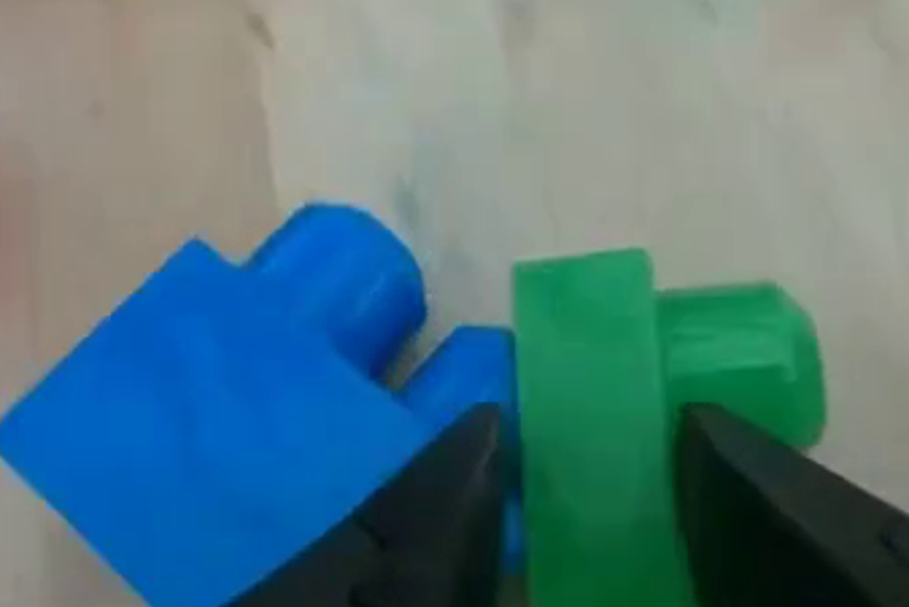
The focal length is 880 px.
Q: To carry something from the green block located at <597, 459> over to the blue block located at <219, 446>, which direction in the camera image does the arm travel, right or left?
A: left
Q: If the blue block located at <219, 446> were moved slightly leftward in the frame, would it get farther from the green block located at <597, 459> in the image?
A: yes
